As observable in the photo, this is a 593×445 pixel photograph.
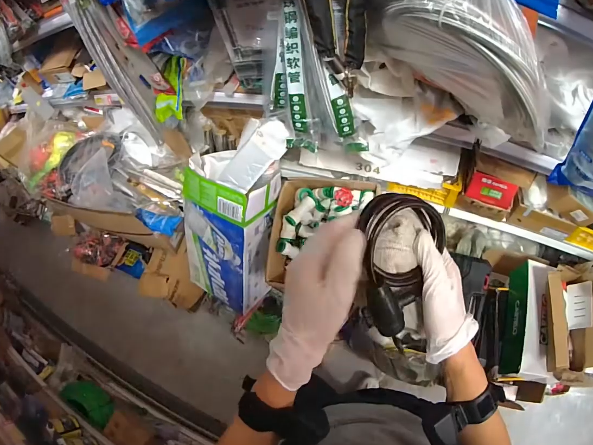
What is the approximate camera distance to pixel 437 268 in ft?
0.964

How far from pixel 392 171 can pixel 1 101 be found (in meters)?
1.783

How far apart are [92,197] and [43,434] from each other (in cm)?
79.9

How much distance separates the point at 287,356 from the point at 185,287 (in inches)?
40.75

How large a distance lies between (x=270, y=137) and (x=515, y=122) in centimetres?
52.7

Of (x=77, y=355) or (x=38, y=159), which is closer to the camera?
(x=38, y=159)

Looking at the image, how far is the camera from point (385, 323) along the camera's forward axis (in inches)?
12.03

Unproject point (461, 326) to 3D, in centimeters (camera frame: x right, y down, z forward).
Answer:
(16.4, 10.0, 28.9)

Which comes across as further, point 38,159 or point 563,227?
point 38,159

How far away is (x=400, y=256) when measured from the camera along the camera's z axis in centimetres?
31.4

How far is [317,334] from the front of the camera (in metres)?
0.278

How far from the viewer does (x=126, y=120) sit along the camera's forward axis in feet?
3.336

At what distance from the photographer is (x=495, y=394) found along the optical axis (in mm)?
275

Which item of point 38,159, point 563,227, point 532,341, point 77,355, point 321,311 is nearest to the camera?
point 321,311

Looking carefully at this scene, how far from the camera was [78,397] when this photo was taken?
0.896 meters

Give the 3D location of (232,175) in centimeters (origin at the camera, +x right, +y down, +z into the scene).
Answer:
(-16.4, -12.1, 84.5)

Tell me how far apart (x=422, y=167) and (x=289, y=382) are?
69.2 centimetres

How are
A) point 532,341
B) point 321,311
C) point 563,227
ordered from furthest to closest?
point 563,227 → point 532,341 → point 321,311

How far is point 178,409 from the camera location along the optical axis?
1205 mm

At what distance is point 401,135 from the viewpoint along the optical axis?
615 millimetres

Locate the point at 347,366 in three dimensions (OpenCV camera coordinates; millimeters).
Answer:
(217, 586, 1272)

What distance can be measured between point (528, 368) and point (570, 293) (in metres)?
0.236
